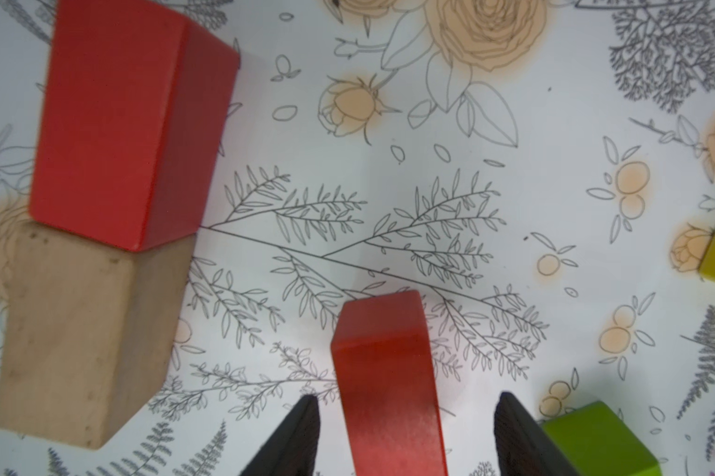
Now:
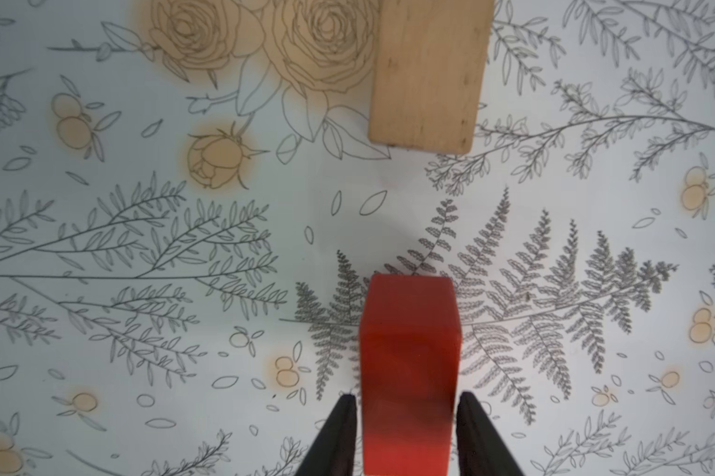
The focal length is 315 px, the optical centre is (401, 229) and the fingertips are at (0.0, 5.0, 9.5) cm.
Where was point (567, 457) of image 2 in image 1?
out of view
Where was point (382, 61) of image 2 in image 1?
[5, 371]
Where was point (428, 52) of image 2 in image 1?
[51, 370]
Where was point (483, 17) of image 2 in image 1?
[106, 350]
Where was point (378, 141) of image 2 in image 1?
[4, 430]
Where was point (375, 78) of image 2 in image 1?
[0, 382]
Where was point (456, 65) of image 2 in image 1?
[79, 384]
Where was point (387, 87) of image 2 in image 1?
[10, 391]
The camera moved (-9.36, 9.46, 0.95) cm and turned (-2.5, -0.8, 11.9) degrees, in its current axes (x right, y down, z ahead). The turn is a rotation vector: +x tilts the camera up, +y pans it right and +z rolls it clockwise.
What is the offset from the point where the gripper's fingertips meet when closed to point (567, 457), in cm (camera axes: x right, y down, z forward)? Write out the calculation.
Same point in image 1: out of view, so can't triangulate
Depth by eye ≈ 15.0 cm
Right of the camera ≈ 7.9 cm
Down from the camera ≈ 10.2 cm
From the fingertips = (right, down, depth) − fingertips = (7.9, 10.2, 15.0) − (0.0, 5.0, 9.5) = (7.9, 5.2, 5.5) cm
Would closing now pinch that exact spot? no
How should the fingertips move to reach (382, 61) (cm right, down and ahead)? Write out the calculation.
Same point in image 1: (5, 371)
Lens distortion: small
Corrected for the turn = (5, 371) rotated by (2.5, 0.8, -11.9) degrees = (60, 427)
Disparity in y = 427 − 61 = 366 px
Pixels from centre = 427 − 229 = 198 px
Depth = (focal length × move down − pixels from centre × move ahead) / disparity = (315 × 9.46 − 198 × 0.95) / 366 = (2979.9 − 188.1) / 366 = 2791.8 / 366 = 7.6 cm
Right of the camera ≈ -0.5 cm
Down from the camera ≈ -3.8 cm
From the fingertips = (right, down, depth) − fingertips = (-0.5, -3.8, 7.6) − (0.0, 5.0, 9.5) = (-0.5, -8.8, -1.9) cm
Would closing now pinch that exact spot? no
